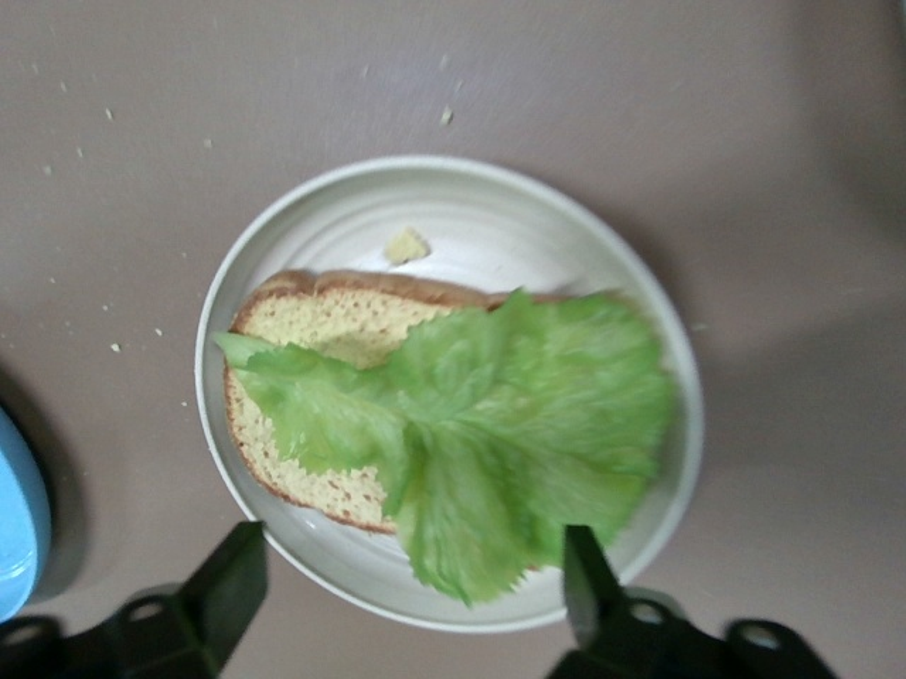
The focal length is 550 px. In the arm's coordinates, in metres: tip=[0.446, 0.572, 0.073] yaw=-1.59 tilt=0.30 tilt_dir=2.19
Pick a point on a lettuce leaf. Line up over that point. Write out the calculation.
Lettuce leaf: pixel (511, 425)
Where the gripper would land: (446, 485)
Offset right in the picture ≈ 0.021 m
Offset up in the picture ≈ 0.020 m
Picture right, in the arm's axes = (cos(yaw), sin(yaw)) = (cos(-1.59), sin(-1.59)) = (-0.019, -1.000)
Picture up, in the arm's axes = (-sin(yaw), cos(yaw)) = (1.000, -0.019)
Move = offset right × picture right + offset up × picture up = 0.021 × (-0.019, -1.000) + 0.020 × (1.000, -0.019) = (0.020, -0.021) m
Goal = tip + move = (0.446, 0.572) + (0.020, -0.021) = (0.466, 0.551) m
Length of the move = √(0.020² + (-0.021)²) = 0.029 m
Lined up to begin with (within 0.02 m)? 0.029 ≥ 0.02, so no
